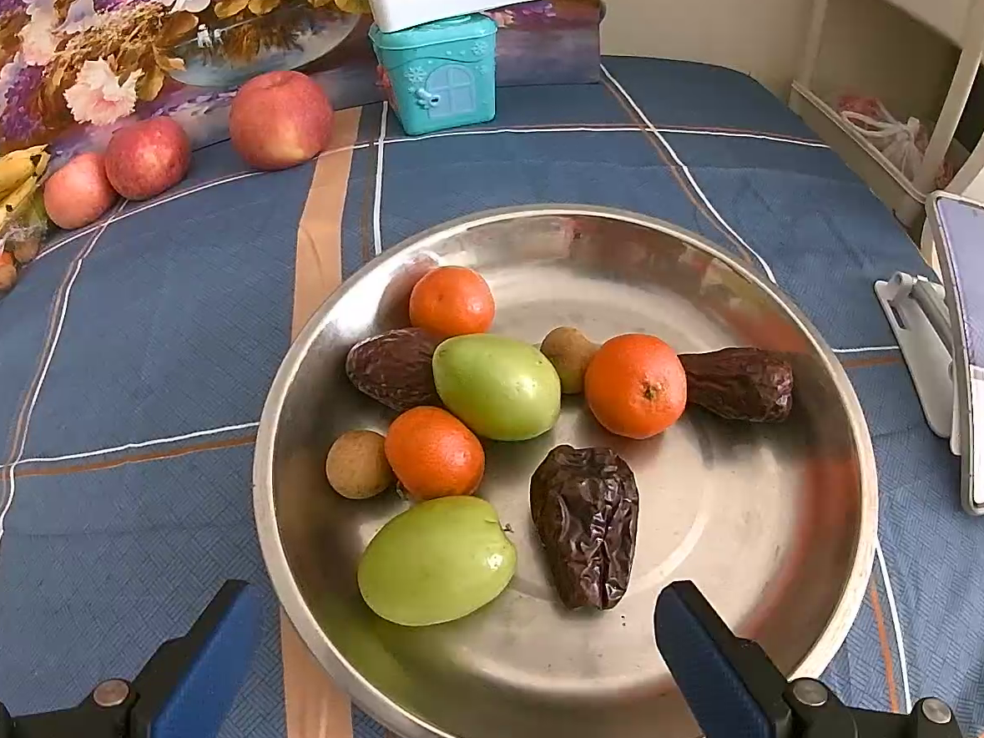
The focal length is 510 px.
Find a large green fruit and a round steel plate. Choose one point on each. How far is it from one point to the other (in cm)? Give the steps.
Large green fruit: at (441, 558), depth ~ 14.9 cm
Round steel plate: at (530, 689), depth ~ 15.6 cm
Difference across the image ~ 5.6 cm
Depth difference = 15.6 - 14.9 = 0.7 cm
Straight-line distance = sqrt(difference across the image**2 + depth difference**2) = sqrt(5.6**2 + 0.7**2) = 5.6 cm
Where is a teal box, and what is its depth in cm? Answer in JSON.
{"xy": [437, 68], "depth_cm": 27.5}
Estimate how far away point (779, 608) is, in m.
0.153
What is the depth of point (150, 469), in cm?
21.2
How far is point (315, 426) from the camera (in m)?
0.195
